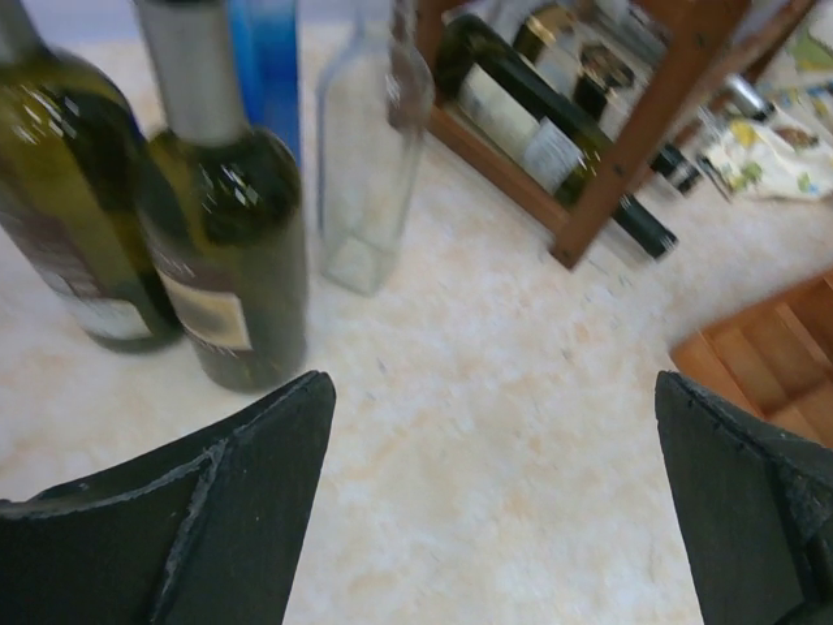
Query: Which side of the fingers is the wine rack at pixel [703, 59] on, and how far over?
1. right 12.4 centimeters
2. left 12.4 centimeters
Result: 1. right 12.4 centimeters
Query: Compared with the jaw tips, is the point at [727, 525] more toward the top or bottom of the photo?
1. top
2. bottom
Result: 2. bottom
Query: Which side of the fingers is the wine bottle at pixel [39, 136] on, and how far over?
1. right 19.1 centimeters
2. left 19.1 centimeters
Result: 2. left 19.1 centimeters
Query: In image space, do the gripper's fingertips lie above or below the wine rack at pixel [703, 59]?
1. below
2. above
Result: 1. below
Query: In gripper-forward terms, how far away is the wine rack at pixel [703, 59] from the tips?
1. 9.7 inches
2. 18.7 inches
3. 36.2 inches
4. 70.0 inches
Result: 1. 9.7 inches
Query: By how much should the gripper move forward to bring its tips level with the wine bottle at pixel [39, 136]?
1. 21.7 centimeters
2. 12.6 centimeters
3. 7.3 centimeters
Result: 2. 12.6 centimeters
